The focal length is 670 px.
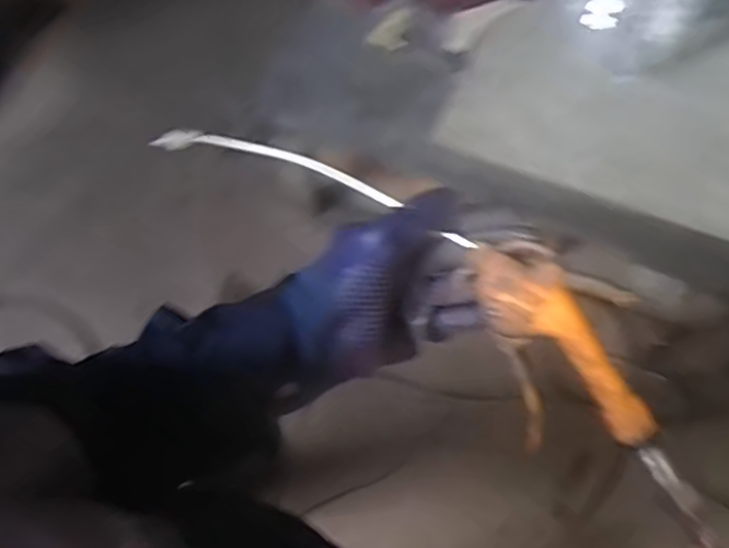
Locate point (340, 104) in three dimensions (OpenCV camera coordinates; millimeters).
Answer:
(-50, -352, 1393)

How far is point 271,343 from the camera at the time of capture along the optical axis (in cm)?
39.5

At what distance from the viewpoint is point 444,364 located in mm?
1472

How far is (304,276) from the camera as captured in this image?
1.323 feet

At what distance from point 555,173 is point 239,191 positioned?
3.662ft

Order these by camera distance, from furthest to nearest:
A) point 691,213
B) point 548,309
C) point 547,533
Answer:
1. point 547,533
2. point 691,213
3. point 548,309

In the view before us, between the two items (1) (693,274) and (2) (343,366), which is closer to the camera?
(2) (343,366)

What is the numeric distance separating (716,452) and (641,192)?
649 millimetres

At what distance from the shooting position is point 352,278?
38.8 centimetres

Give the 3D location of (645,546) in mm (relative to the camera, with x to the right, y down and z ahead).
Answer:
(603, 586, 1440)

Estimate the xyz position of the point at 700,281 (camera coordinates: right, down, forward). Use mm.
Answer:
(653, 15, 1301)

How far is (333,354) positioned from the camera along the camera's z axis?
0.392 meters

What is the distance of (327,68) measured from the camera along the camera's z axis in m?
1.432

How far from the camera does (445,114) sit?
1370mm

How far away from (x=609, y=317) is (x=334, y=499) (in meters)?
0.820

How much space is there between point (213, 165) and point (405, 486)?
1113 mm

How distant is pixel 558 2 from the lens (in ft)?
4.350

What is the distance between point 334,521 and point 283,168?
1.078m

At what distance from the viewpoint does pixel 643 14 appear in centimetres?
129.4

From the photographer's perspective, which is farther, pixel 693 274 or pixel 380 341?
pixel 693 274

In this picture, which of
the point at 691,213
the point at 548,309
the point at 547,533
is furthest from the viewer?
the point at 547,533

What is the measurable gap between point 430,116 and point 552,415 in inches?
27.36
